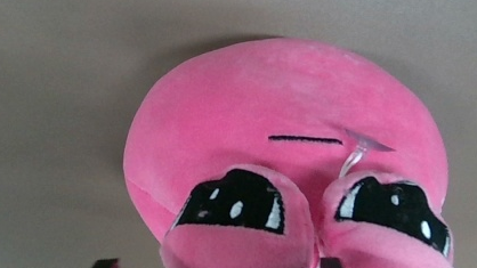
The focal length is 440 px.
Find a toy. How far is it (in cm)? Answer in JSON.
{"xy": [280, 152], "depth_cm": 20.4}
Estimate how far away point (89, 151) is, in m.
0.335
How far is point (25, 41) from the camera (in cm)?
31.4
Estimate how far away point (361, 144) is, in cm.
20.8
